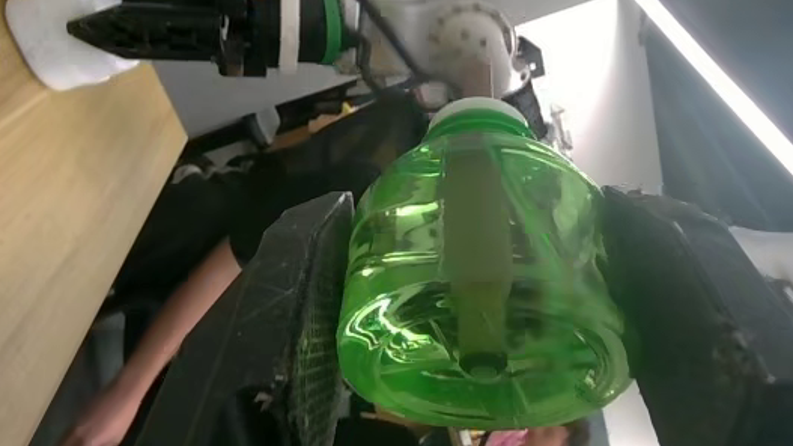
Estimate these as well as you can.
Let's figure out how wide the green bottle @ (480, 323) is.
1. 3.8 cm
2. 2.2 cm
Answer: 1
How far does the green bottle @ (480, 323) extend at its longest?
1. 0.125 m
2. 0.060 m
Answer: 2
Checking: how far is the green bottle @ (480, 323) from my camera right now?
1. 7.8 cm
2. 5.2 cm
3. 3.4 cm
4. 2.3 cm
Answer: 1
